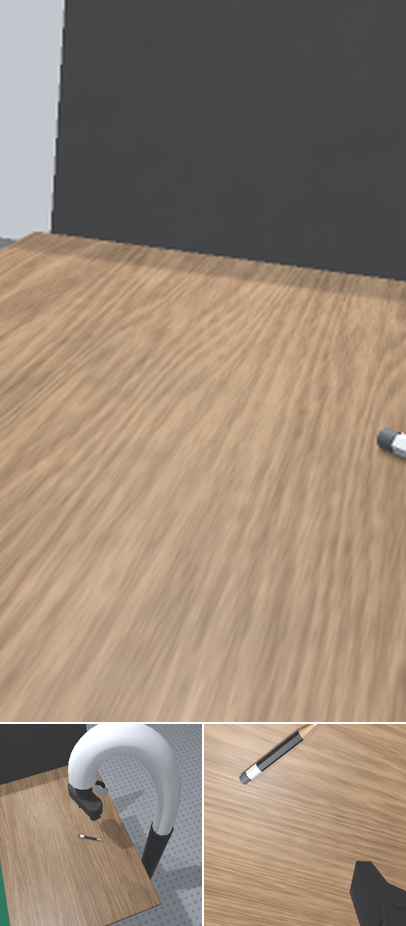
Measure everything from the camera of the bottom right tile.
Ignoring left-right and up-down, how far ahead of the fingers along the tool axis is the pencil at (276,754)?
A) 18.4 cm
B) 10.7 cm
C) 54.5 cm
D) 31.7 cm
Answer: A) 18.4 cm
